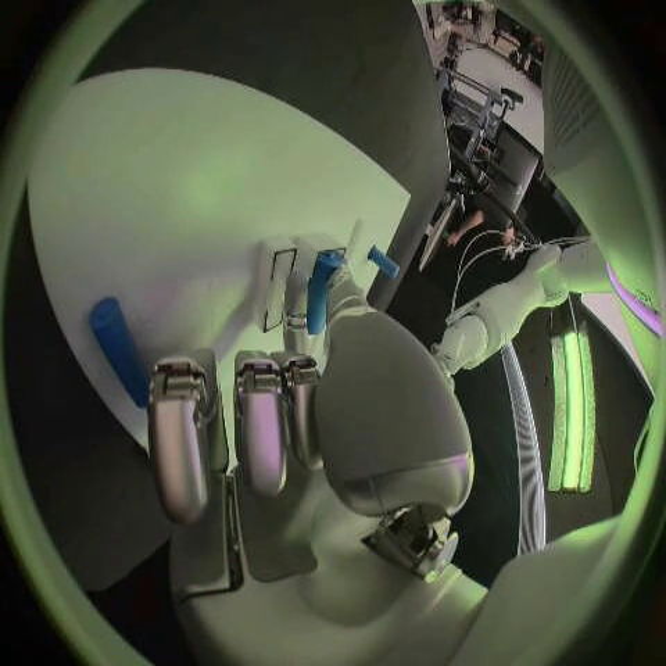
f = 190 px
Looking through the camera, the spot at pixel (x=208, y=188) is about 0.065 m away.
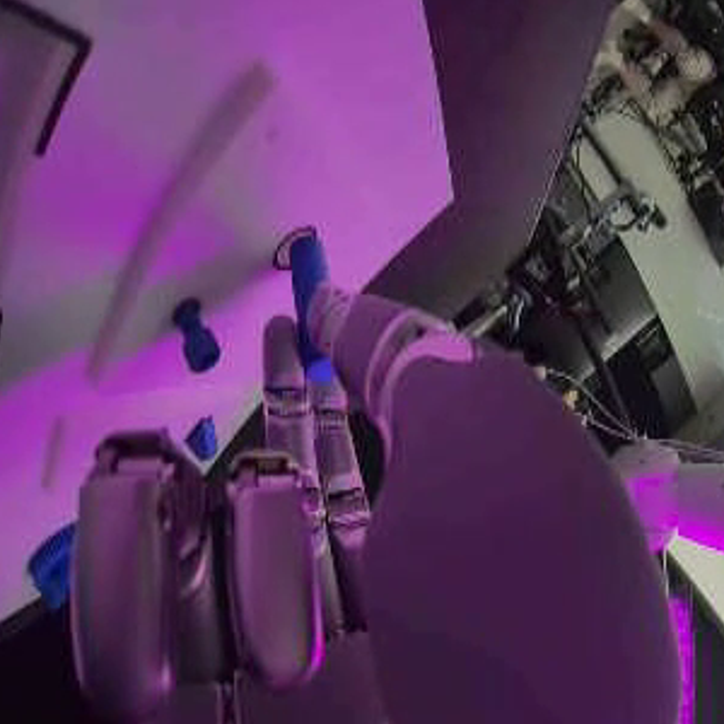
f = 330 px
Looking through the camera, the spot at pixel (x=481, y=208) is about 0.274 m away.
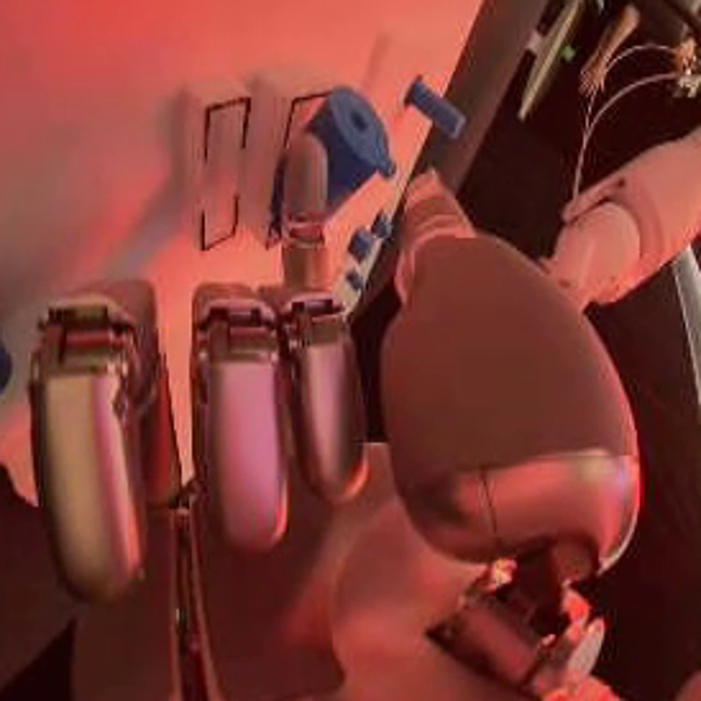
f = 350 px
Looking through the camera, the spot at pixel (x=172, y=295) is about 0.153 m away.
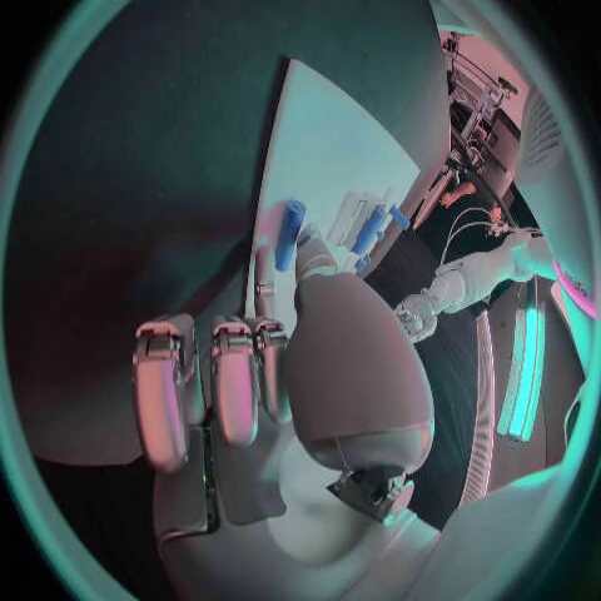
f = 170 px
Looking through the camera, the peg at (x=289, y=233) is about 0.119 m away.
